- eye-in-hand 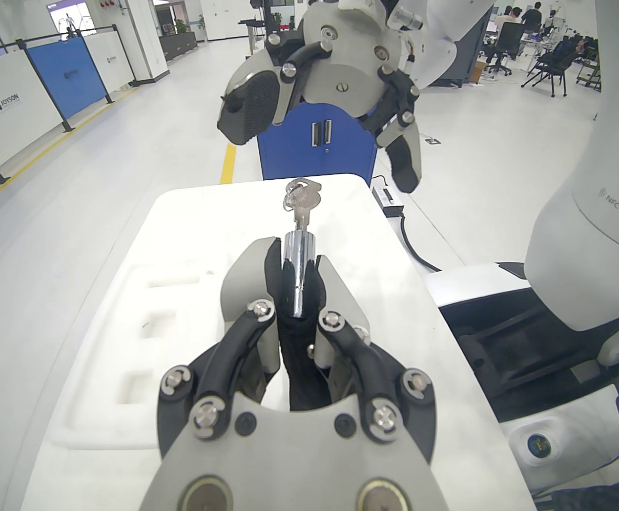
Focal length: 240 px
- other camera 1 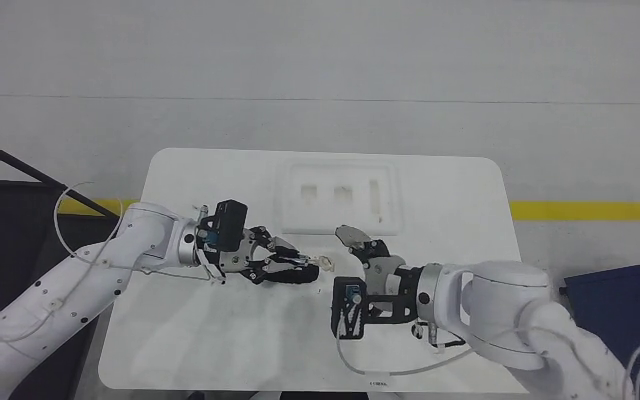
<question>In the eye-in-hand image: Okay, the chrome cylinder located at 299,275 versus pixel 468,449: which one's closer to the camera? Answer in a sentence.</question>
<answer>Of the chrome cylinder located at 299,275 and pixel 468,449, the one in front from the camera's view is the chrome cylinder located at 299,275.</answer>
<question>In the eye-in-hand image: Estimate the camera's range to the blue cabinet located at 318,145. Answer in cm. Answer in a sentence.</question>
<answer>The distance from the camera to the blue cabinet located at 318,145 comes out to 117.8 centimetres.</answer>
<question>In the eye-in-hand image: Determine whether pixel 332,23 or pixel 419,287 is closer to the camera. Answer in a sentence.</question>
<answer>Of pixel 332,23 and pixel 419,287, the shallower in depth is pixel 332,23.</answer>
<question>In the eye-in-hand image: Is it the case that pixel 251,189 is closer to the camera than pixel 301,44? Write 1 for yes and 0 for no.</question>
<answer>0</answer>
